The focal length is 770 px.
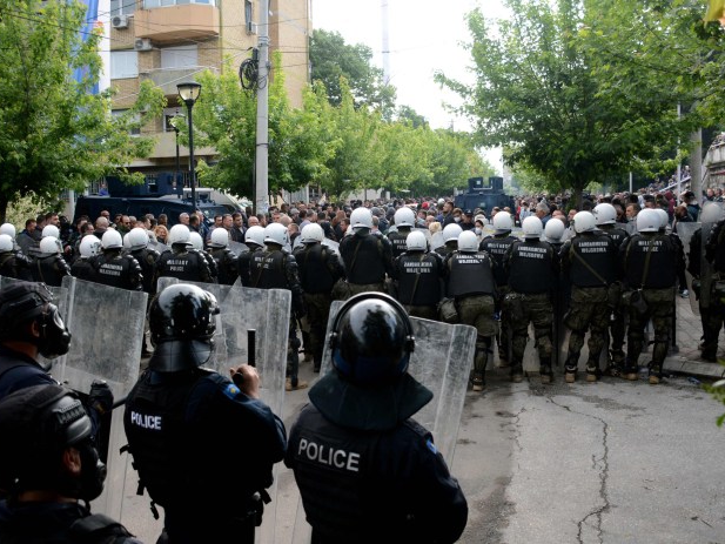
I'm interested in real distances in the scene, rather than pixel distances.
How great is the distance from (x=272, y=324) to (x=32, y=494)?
286cm

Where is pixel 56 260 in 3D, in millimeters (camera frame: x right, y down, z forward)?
(-4110, -158, 10274)

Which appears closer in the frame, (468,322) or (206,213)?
(468,322)

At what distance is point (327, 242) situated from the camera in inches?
431

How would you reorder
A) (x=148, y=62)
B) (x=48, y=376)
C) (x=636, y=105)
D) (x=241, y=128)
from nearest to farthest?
1. (x=48, y=376)
2. (x=636, y=105)
3. (x=241, y=128)
4. (x=148, y=62)

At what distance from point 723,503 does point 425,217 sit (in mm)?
13633

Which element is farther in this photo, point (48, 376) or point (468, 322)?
point (468, 322)

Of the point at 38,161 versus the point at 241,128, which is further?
the point at 241,128

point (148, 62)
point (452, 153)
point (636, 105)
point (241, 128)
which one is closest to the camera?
point (636, 105)

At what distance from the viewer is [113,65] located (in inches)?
1500

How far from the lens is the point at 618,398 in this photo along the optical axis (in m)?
8.50

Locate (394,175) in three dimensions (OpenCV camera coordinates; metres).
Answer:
(1.77, -5.40, 42.99)

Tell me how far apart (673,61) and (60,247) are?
8.71m

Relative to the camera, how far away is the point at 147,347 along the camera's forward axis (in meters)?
11.6

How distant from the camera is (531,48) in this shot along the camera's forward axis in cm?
1722

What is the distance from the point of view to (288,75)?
44048 millimetres

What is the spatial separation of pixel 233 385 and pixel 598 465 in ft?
14.1

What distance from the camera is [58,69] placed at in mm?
16099

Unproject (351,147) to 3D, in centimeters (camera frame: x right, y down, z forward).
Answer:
(-47, -549, 3384)

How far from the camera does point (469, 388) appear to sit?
9117 mm

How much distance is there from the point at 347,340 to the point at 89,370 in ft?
11.2

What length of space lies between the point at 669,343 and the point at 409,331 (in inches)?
314

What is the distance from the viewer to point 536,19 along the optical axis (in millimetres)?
17155
